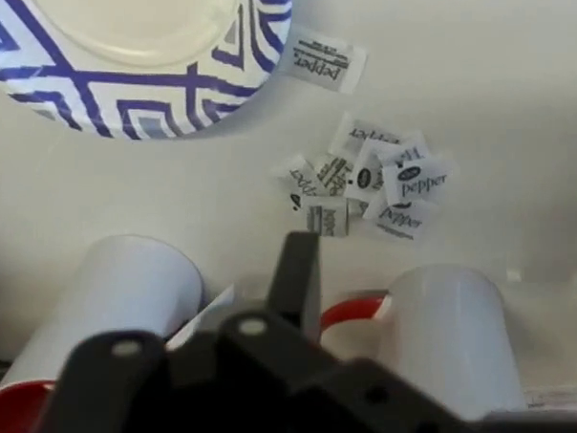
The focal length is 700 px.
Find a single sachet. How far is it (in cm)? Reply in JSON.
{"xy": [328, 59], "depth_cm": 33.6}
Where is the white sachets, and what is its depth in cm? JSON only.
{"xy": [377, 178], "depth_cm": 37.4}
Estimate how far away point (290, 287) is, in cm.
13.1
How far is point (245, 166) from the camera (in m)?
0.375
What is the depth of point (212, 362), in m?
0.112
